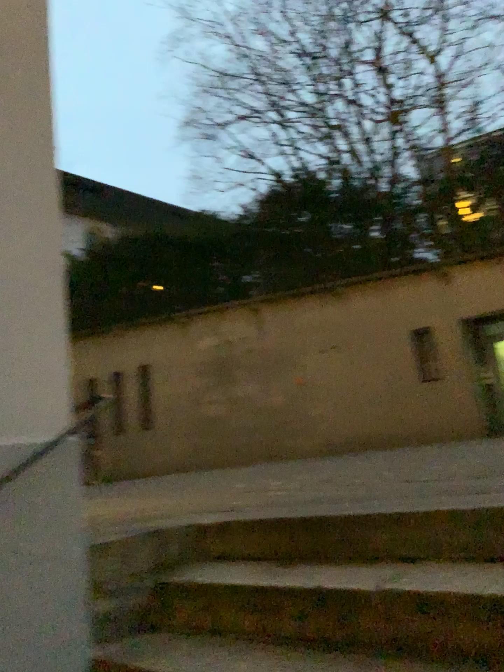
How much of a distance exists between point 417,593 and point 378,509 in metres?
0.43

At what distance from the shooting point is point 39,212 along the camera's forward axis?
2.06 metres

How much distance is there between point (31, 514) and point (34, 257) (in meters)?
0.88

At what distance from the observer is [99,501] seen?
98.7 inches

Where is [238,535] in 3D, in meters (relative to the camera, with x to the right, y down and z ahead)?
(-0.05, 0.81, 2.20)

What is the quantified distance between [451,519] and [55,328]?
1466 mm

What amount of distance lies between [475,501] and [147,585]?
115cm

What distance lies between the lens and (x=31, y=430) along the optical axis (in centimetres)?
185

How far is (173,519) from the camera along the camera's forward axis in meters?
2.32

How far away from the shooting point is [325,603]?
173 centimetres

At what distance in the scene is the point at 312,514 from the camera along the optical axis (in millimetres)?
2008

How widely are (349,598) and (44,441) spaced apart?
1090 millimetres

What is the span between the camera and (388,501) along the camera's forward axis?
6.91 ft

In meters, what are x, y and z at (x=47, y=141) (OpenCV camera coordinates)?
(-0.78, -0.71, 2.14)

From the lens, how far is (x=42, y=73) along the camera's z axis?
2207mm

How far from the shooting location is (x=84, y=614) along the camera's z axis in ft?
6.23

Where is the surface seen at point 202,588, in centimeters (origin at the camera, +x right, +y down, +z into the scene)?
(-18, 95, 206)
